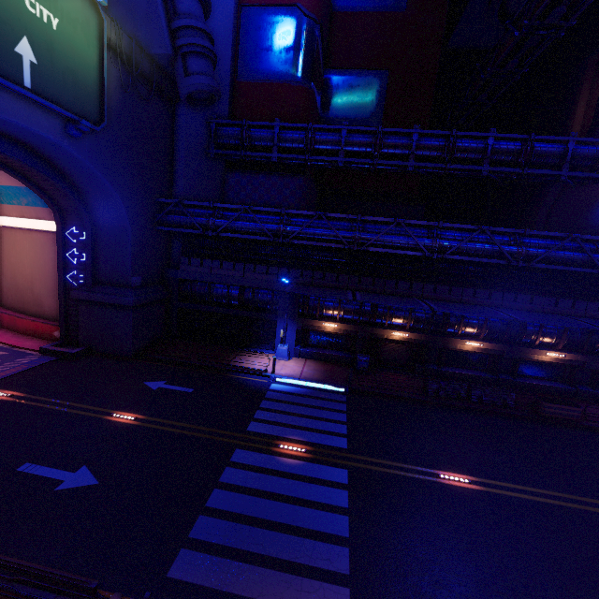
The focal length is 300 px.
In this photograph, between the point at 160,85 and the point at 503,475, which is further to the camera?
the point at 160,85

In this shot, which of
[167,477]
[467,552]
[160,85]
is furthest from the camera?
[160,85]

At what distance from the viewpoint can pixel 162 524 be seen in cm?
877

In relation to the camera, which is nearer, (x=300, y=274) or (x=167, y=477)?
(x=167, y=477)

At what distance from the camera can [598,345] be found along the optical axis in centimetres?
1992

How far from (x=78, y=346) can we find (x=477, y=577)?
24013 mm

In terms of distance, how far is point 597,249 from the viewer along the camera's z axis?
60.4ft

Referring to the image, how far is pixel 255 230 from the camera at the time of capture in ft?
67.1

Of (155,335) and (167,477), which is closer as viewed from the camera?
(167,477)

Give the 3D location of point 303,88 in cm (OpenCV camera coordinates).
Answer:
(34, -1684, 2389)

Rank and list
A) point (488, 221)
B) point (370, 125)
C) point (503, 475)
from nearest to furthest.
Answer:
point (503, 475)
point (370, 125)
point (488, 221)

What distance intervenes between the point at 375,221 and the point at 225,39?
18092mm

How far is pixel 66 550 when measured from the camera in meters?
7.81

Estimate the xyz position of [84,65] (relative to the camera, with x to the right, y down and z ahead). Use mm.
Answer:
(-9962, -10830, 13891)

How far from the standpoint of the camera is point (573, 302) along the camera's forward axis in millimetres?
19594

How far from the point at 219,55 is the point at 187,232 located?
44.5 feet

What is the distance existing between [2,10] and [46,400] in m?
15.6

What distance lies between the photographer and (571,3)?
18016 mm

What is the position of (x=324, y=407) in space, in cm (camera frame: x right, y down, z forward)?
(135, 588, 1628)

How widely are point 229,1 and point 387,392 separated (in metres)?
30.4

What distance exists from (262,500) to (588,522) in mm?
11322

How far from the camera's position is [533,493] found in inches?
453

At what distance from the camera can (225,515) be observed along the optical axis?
9281mm
